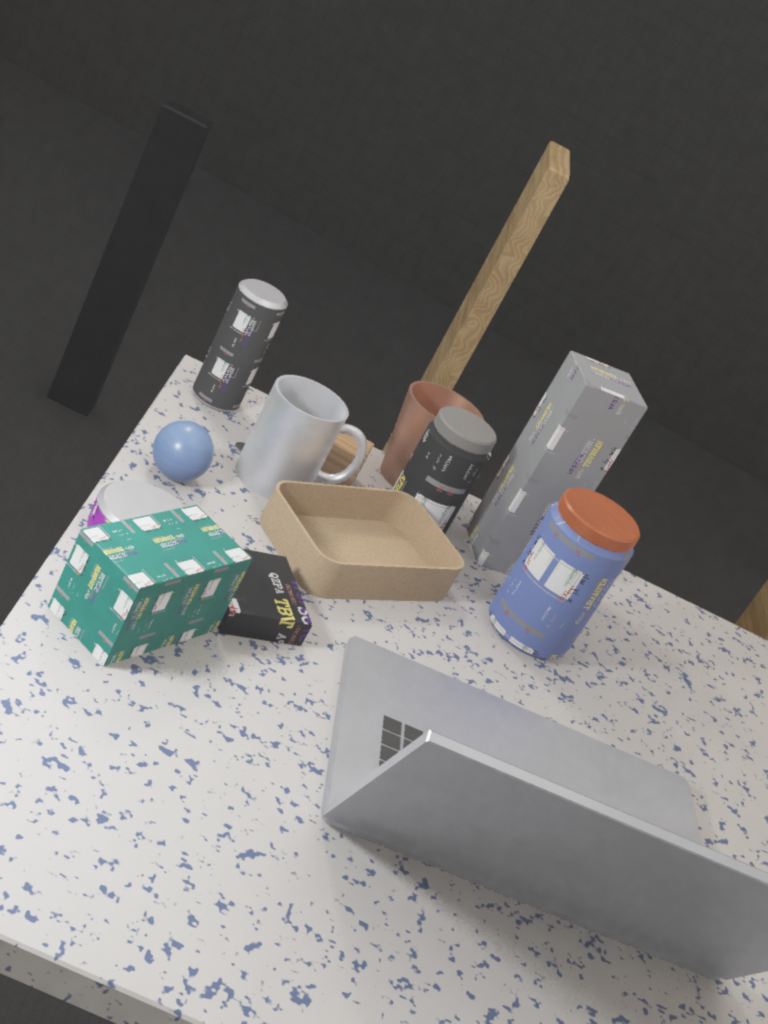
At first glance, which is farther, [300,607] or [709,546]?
[709,546]

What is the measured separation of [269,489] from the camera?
135.4 cm

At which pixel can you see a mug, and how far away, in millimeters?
[296, 437], 1325 millimeters

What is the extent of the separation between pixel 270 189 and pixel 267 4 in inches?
22.42

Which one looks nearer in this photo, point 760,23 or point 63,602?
point 63,602

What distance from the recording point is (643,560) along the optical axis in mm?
3712

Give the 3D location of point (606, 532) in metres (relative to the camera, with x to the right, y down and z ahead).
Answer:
(0.202, 0.019, 1.276)

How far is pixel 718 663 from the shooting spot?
4.941ft

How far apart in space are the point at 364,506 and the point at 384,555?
58mm

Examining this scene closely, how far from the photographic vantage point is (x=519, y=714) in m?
1.23

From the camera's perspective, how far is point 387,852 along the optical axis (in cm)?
102.7

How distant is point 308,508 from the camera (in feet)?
4.45

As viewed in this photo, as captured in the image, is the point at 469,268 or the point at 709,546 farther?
the point at 469,268

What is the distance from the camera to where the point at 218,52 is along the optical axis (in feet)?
14.60

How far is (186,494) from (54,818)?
44.6cm

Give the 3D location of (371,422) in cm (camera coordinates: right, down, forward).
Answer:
(-3.2, -23.2, 364.6)

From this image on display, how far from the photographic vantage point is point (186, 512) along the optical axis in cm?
112.4

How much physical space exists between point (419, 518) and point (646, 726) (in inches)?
11.72
